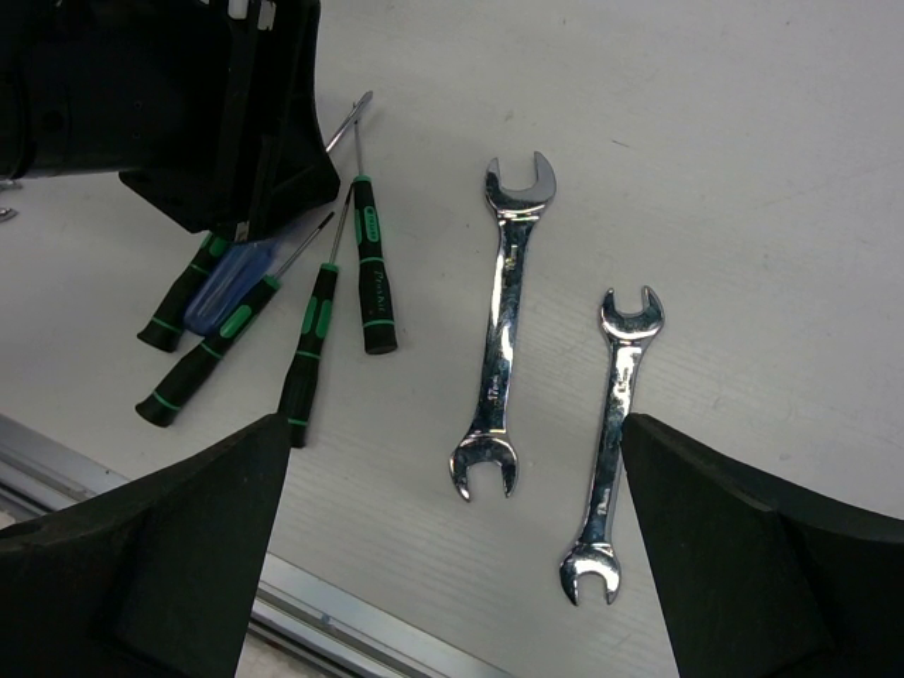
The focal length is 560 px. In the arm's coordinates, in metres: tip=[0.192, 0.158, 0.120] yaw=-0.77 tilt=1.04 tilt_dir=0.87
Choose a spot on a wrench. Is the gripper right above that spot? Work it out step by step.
Wrench: pixel (629, 332)
Where the gripper would land: (485, 441)
Offset right in the image: about 0.074 m
Offset up in the image: about 0.053 m
Image right, in the arm's axes = (cos(yaw), sin(yaw)) = (cos(-0.77), sin(-0.77)) = (0.718, -0.696)
Image up, in the arm's axes = (-sin(yaw), cos(yaw)) = (0.696, 0.718)
Move = offset right * image right + offset up * image up = 0.074 * (0.718, -0.696) + 0.053 * (0.696, 0.718) = (0.090, -0.013) m
Goal = tip + move = (0.192, 0.158) + (0.090, -0.013) = (0.282, 0.145) m
Length of the move = sqrt(0.090^2 + (-0.013)^2) = 0.091 m
Lined up (within 0.02 m)? 0.091 >= 0.02, so no
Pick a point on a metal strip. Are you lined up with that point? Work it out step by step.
Metal strip: pixel (318, 622)
Where the gripper would land: (485, 441)
Offset right in the image: about -0.086 m
Offset up in the image: about -0.089 m
Image right, in the arm's axes = (cos(yaw), sin(yaw)) = (cos(-0.77), sin(-0.77)) = (0.718, -0.696)
Image up, in the arm's axes = (-sin(yaw), cos(yaw)) = (0.696, 0.718)
Move = offset right * image right + offset up * image up = -0.086 * (0.718, -0.696) + (-0.089) * (0.696, 0.718) = (-0.124, -0.004) m
Goal = tip + move = (0.192, 0.158) + (-0.124, -0.004) = (0.068, 0.154) m
Length of the move = sqrt((-0.124)^2 + (-0.004)^2) = 0.124 m
Lined up (within 0.02 m)? 0.124 >= 0.02, so no
